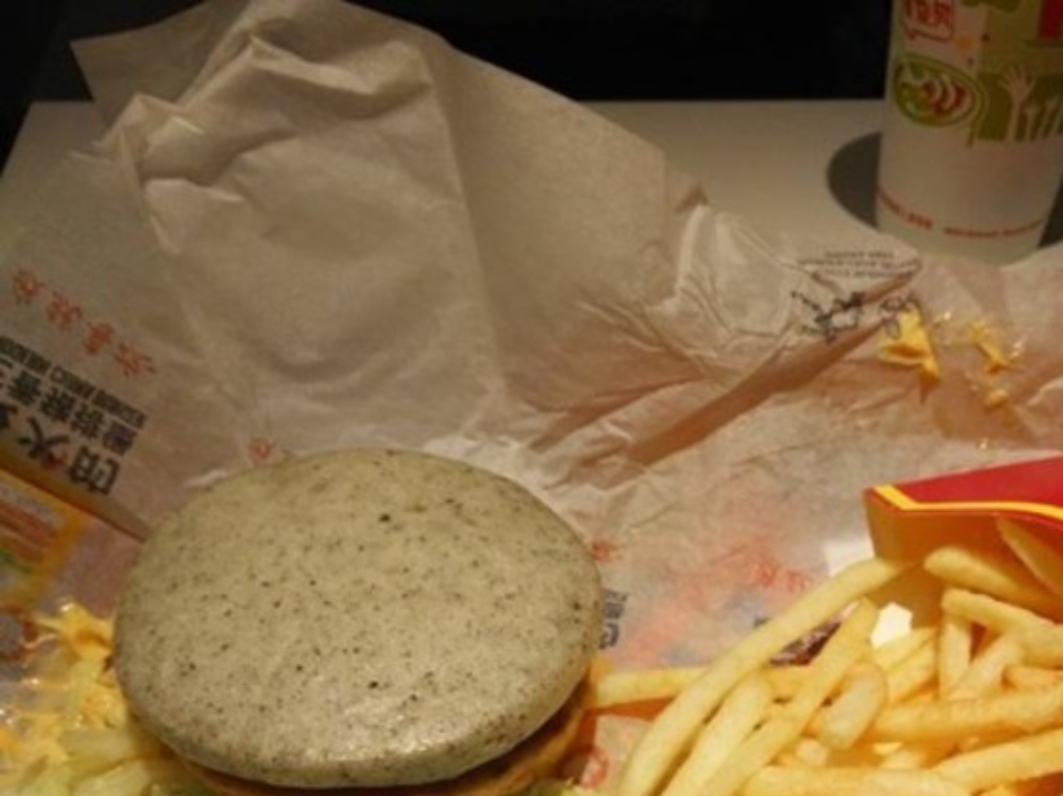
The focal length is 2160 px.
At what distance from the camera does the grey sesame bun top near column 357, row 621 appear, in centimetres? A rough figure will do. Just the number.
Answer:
45
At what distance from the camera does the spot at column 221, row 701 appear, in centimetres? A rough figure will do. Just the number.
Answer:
44
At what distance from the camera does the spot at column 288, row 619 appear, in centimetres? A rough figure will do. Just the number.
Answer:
45
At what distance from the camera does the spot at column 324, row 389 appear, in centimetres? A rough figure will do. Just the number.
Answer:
54
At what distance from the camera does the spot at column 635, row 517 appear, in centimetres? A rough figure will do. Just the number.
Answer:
55
